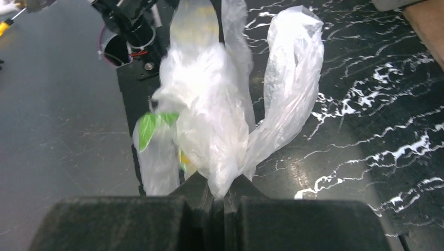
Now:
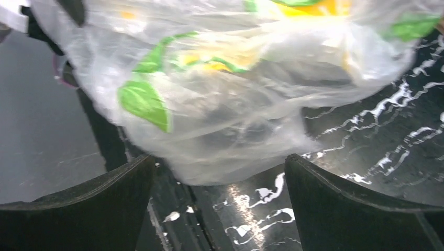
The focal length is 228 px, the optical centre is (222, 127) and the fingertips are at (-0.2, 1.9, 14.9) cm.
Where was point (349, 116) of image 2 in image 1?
[372, 153]
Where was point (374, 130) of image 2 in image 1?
[392, 170]
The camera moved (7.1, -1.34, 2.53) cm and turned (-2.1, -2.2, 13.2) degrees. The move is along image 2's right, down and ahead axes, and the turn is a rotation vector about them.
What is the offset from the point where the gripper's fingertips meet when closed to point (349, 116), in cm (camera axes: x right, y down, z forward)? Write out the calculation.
In image 1: (372, 153)
Lens distortion: small
Corrected for the turn = (372, 153) rotated by (2.1, 2.2, -13.2) degrees = (386, 108)
Parallax in x = 386 - 349 = 37 px
Pixels from centre = 386 - 222 = 164 px
Depth = (focal length × move right - pixels from centre × move ahead) / parallax = (228 × 7.1 - 164 × 2.53) / 37 = (1618.8 - 414.92) / 37 = 1203.88 / 37 = 32.5 cm
Right of the camera ≈ 18.4 cm
Down from the camera ≈ -1.6 cm
From the fingertips = (right, down, depth) - fingertips = (18.4, -1.6, 32.5) - (-0.2, 1.9, 14.9) = (18.6, -3.5, 17.6) cm
Between the fingers? no
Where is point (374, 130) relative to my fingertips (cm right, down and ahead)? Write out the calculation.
In image 1: (392, 170)
Lens distortion: small
Corrected for the turn = (392, 170) rotated by (2.1, 2.2, -13.2) degrees = (410, 121)
Parallax in x = 410 - 374 = 36 px
Pixels from centre = 410 - 222 = 188 px
Depth = (focal length × move right - pixels from centre × move ahead) / parallax = (228 × 7.1 - 188 × 2.53) / 36 = (1618.8 - 475.64) / 36 = 1143.16 / 36 = 31.8 cm
Right of the camera ≈ 21.6 cm
Down from the camera ≈ 0.4 cm
From the fingertips = (right, down, depth) - fingertips = (21.6, 0.4, 31.8) - (-0.2, 1.9, 14.9) = (21.8, -1.5, 16.9) cm
Between the fingers? no
